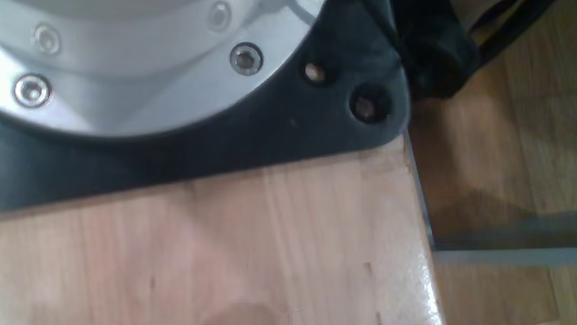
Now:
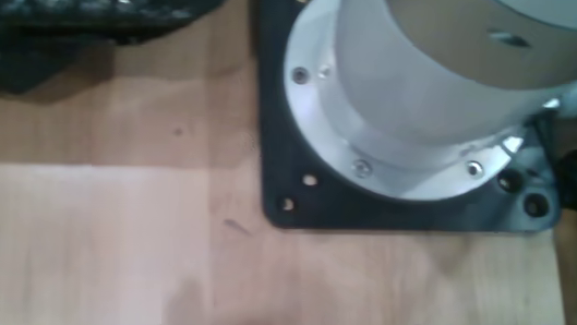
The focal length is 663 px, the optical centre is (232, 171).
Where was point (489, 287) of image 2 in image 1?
[304, 258]
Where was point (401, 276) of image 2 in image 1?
[150, 269]
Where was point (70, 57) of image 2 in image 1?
out of view
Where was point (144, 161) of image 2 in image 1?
out of view
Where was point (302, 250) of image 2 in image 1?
out of view
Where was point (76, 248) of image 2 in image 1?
out of view
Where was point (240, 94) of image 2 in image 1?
out of view
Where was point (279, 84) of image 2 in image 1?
out of view
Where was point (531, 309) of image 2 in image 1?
[380, 281]
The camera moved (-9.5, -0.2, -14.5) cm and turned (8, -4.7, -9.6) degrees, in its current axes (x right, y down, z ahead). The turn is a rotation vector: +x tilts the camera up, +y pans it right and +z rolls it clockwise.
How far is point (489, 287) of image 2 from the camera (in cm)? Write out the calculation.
Match in image 1: (304, 258)
Lens distortion: small
With the camera's turn undone = (304, 258) rotated by (-8, 4.7, 9.6) degrees = (338, 372)
Disparity in x = 338 - 489 = -151 px
Pixels from centre = 338 - 232 = 106 px
Depth = (focal length × move right - pixels from centre × move ahead) / disparity = (663 × (-9.5) - 106 × (-14.5)) / (-151) = (-6298.5 - (-1537)) / (-151) = -4761.5 / (-151) = 31.5 cm
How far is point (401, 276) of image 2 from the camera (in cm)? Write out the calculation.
Match in image 1: (150, 269)
Lens distortion: small
With the camera's turn undone = (150, 269) rotated by (-8, 4.7, 9.6) degrees = (180, 354)
Disparity in x = 180 - 401 = -221 px
Pixels from centre = 180 - 232 = -52 px
Depth = (focal length × move right - pixels from centre × move ahead) / disparity = (663 × (-9.5) - (-52) × (-14.5)) / (-221) = (-6298.5 - 754) / (-221) = -7052.5 / (-221) = 31.9 cm
